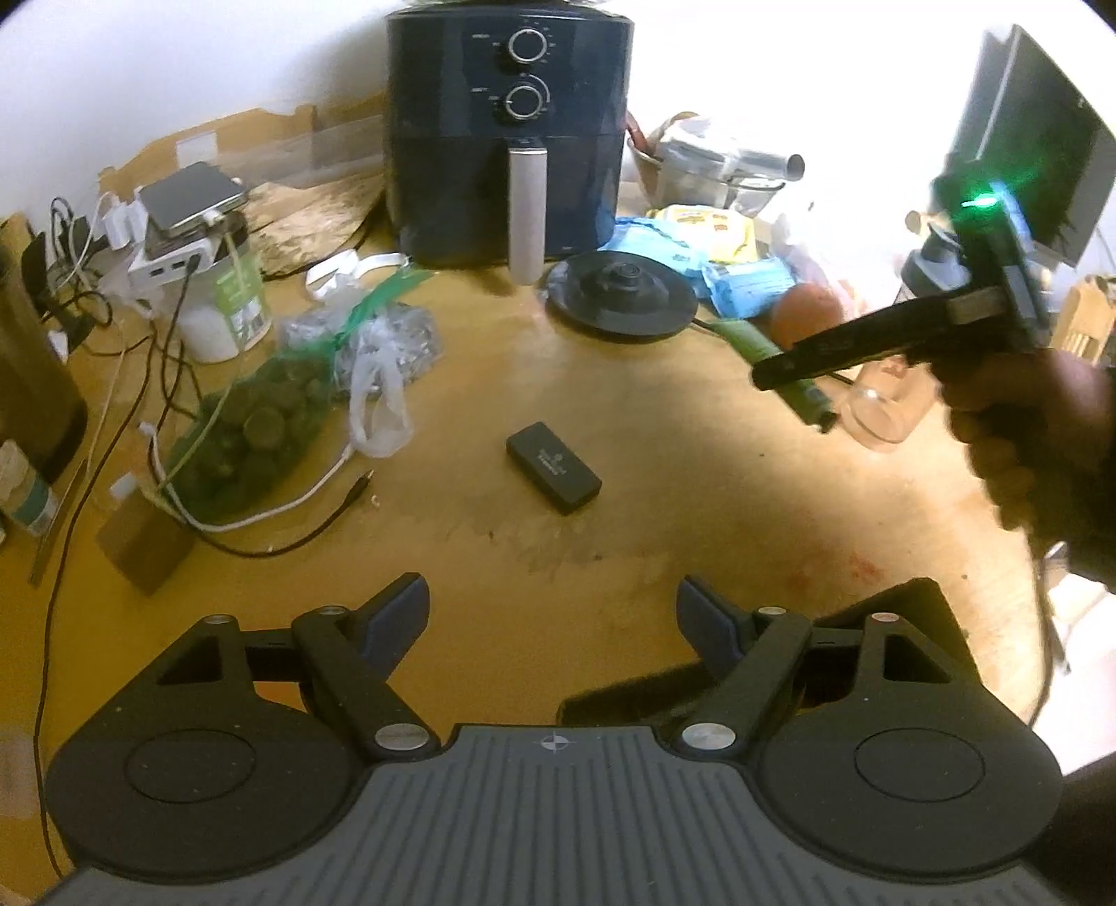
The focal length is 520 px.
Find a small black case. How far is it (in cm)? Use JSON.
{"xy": [553, 467], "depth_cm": 35.6}
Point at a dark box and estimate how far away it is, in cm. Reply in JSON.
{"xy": [914, 607], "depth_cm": 25.7}
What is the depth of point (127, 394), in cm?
38.8
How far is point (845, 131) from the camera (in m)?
0.777
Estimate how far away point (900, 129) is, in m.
0.769
